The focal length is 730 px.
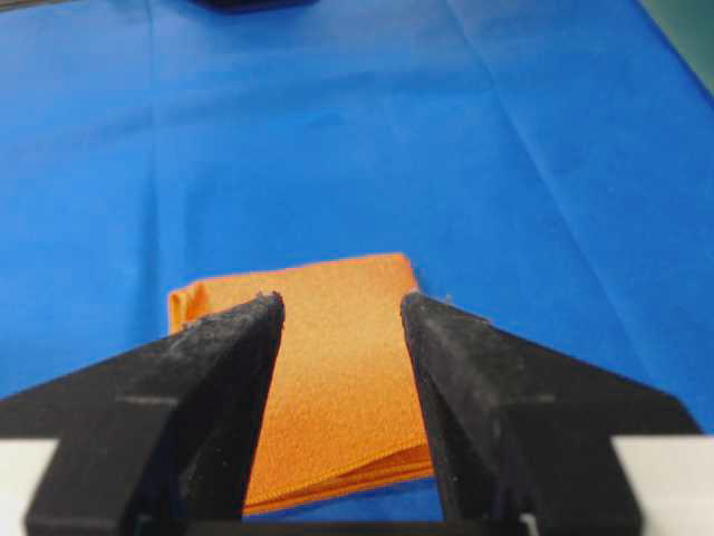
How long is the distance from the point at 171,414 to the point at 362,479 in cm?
29.1

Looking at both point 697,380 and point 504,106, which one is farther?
point 504,106

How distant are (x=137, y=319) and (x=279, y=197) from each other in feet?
0.443

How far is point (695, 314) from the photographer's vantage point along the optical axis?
42.5 centimetres

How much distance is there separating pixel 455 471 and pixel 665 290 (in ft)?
1.185

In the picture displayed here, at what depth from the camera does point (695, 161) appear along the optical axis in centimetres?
51.7

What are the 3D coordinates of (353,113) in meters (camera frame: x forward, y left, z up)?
(0.575, 0.000, 0.131)

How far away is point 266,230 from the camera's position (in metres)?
0.490

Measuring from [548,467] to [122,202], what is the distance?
1.580 feet

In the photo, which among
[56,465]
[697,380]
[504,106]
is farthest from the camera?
[504,106]

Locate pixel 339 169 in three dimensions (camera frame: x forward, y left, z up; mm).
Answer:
(530, 9, 80)

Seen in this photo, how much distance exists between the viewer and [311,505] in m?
0.365

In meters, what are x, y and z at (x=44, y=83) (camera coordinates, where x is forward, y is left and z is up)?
(0.628, 0.267, 0.169)

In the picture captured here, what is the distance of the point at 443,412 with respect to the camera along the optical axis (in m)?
0.129

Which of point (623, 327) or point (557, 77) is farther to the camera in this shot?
point (557, 77)

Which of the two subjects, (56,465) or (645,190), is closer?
(56,465)

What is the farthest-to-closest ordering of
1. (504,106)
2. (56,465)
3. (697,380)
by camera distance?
(504,106) > (697,380) > (56,465)

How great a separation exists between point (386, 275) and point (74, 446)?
368 millimetres

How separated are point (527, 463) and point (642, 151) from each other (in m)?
0.499

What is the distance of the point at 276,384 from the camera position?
39.4cm

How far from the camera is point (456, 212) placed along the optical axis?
493 mm

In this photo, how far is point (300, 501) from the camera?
36.5cm

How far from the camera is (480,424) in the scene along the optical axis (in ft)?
0.330
